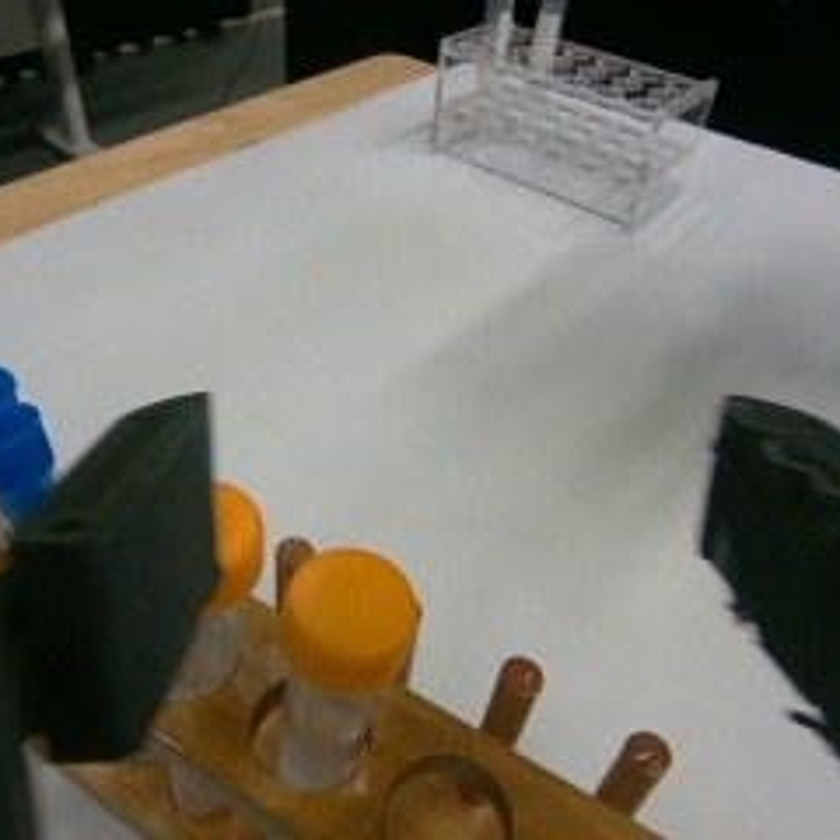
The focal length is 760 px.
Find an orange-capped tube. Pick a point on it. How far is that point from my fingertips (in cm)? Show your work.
Where the fingertips would meet: at (456, 471), depth ≈ 11.4 cm
Orange-capped tube: at (348, 610), depth ≈ 11.6 cm
Ahead = object depth - fingertip depth = 11.6 - 11.4 = 0.2 cm
Right of the fingertips ≈ -1.6 cm
Down from the fingertips ≈ 2.1 cm
Total distance = √(ahead² + right² + down²) = √(0.2² + (-1.6)² + 2.1²) = 2.6 cm
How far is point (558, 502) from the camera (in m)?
0.302
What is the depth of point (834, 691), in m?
0.076
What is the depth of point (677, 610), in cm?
26.8
